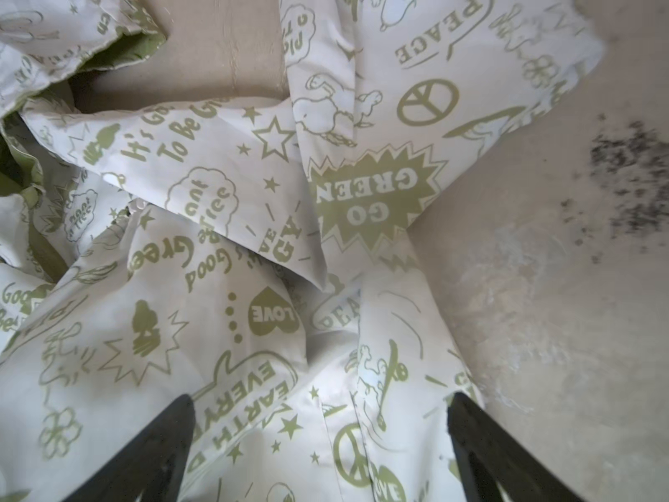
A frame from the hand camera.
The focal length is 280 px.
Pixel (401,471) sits 14.4cm from the camera.
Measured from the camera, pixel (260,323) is 14.4cm away.
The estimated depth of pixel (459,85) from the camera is 15.9cm.
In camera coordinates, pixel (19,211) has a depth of 18.8cm.
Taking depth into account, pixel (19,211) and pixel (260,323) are 20.2cm apart.
